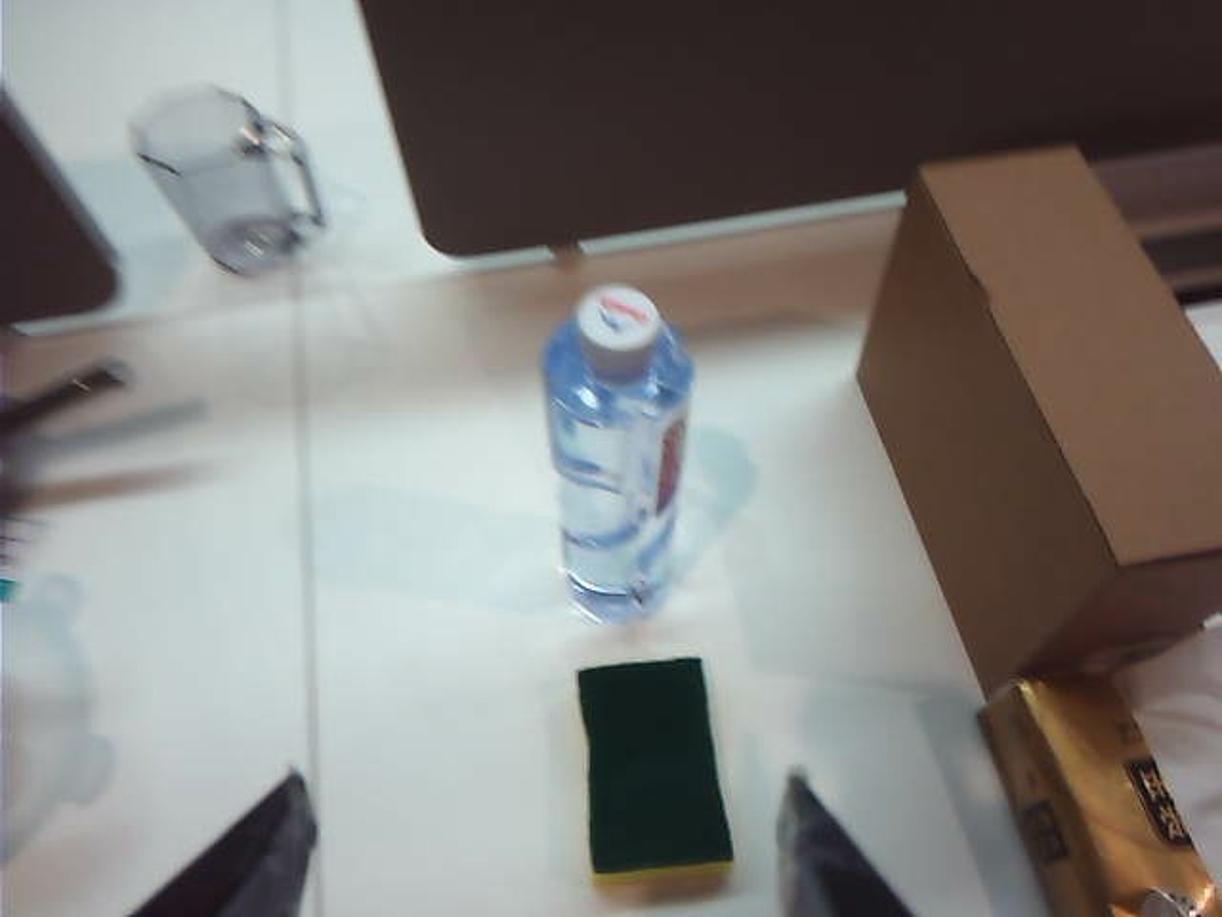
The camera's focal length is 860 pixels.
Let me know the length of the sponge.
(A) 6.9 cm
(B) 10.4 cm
B
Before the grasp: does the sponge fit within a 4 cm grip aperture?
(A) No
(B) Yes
A
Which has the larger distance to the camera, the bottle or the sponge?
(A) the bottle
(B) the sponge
B
